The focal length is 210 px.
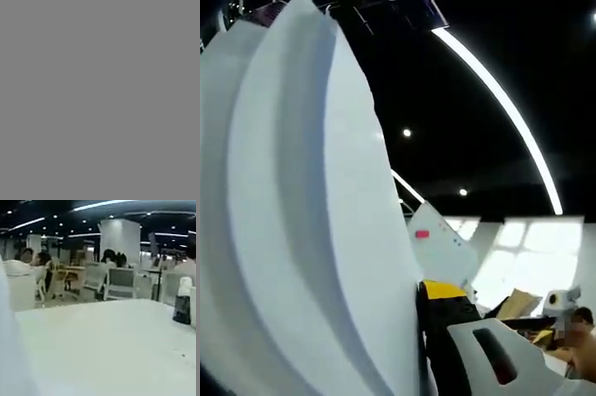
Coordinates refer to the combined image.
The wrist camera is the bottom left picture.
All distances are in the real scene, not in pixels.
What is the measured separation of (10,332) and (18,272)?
6.352ft

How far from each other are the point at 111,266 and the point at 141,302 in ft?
7.151

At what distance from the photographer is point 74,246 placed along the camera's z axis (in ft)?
17.670

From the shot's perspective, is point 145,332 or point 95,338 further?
point 145,332

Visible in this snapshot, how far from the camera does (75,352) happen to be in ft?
1.358

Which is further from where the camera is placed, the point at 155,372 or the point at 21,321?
the point at 21,321

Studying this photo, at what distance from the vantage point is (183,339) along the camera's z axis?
573mm

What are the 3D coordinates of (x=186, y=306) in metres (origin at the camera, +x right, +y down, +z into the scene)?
(0.342, 0.016, 0.742)

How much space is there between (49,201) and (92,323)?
185.80 inches

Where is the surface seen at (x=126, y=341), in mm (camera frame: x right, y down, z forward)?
(71, 105, 504)

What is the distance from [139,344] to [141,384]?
17.9 centimetres

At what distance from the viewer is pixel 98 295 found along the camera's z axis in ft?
12.048

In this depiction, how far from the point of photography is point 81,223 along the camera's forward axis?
5385 mm

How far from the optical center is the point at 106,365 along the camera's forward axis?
37.2 cm

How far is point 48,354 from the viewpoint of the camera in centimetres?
38.8

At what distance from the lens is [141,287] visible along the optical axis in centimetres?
356.4

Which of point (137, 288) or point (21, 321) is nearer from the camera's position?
point (21, 321)
